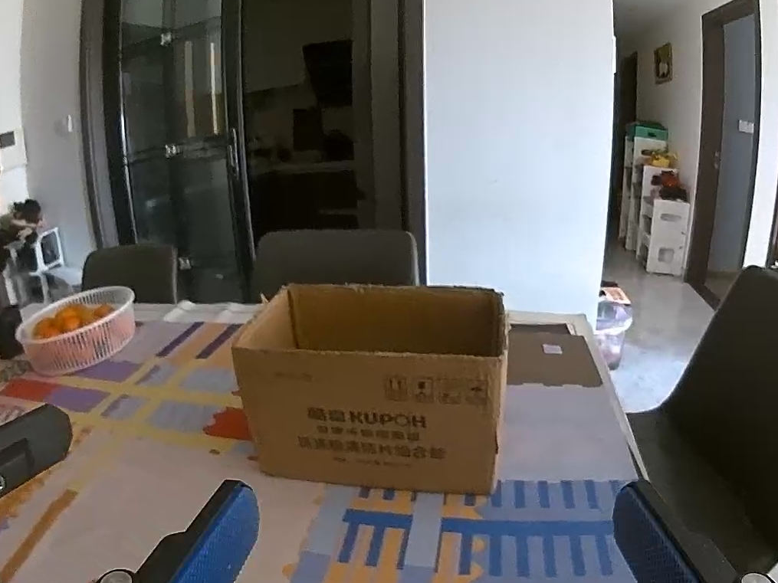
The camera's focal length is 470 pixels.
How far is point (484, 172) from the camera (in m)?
1.44
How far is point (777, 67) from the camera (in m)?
1.66
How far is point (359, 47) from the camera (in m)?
1.51
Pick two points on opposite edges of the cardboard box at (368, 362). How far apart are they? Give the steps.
Actual size ≈ 20.6 cm
Opposite edges: (364, 485), (372, 286)
Size in the image = √((372 − 364)² + (485 − 286)²) = 199 px
